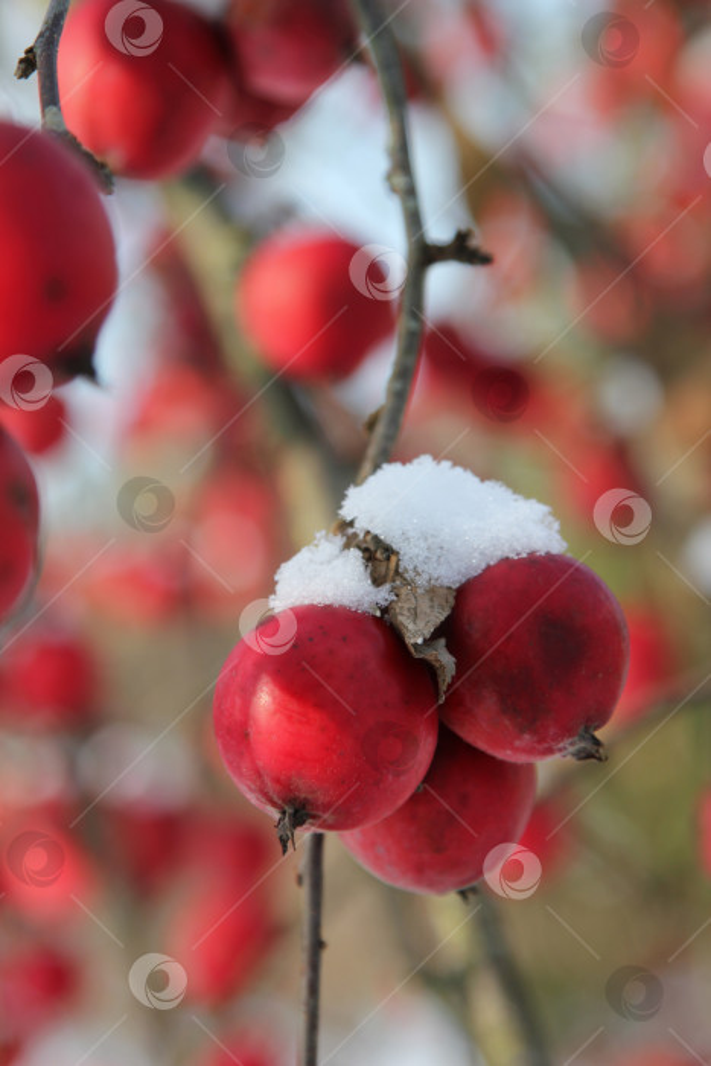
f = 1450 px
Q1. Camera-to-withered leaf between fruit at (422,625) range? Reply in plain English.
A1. Estimated at 184 millimeters.

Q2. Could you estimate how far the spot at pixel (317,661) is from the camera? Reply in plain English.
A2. Roughly 179 millimeters.

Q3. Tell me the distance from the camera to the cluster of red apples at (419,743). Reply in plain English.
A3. The camera is 182 millimeters from the cluster of red apples at (419,743).

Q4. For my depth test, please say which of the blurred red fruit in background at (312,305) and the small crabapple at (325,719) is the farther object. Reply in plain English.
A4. It's the blurred red fruit in background.

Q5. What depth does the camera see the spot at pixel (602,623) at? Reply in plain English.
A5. The depth is 189 millimeters.

